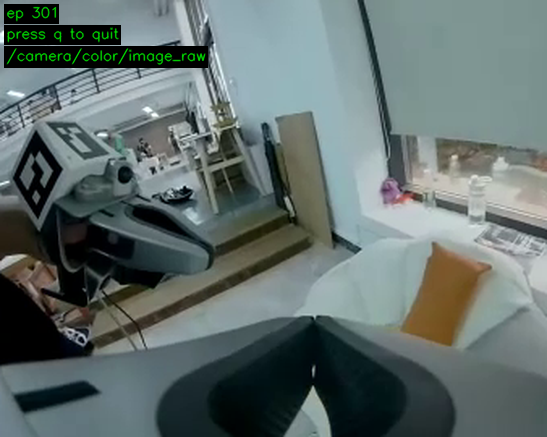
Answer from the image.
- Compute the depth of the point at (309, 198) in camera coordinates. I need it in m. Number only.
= 1.889
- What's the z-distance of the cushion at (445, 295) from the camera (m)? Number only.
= 0.623
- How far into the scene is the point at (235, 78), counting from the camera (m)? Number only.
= 2.508
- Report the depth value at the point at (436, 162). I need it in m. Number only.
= 1.221
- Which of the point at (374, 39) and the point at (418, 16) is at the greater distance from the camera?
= point at (374, 39)
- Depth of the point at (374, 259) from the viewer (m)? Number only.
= 0.930
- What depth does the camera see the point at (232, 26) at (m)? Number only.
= 2.042
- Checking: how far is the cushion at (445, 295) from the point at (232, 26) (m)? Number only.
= 2.746
